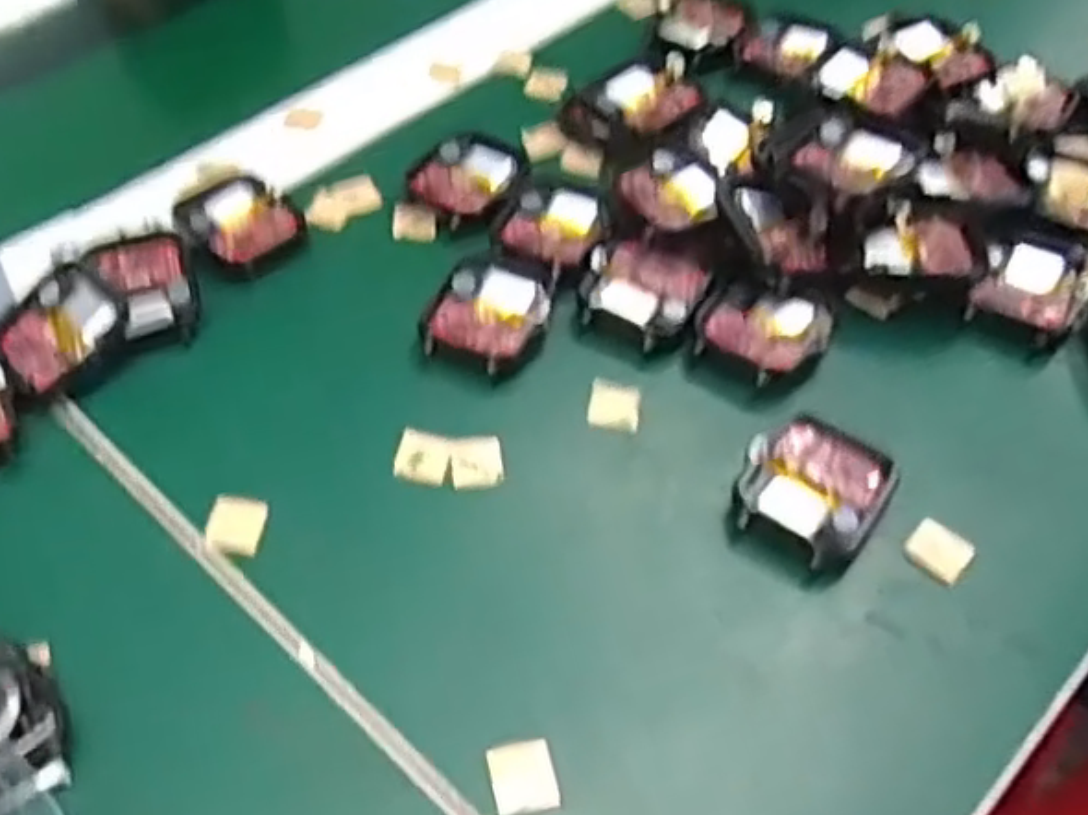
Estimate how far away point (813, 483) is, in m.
0.31
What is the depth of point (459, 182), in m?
0.41
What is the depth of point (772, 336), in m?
0.35
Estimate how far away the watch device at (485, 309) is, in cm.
36.4
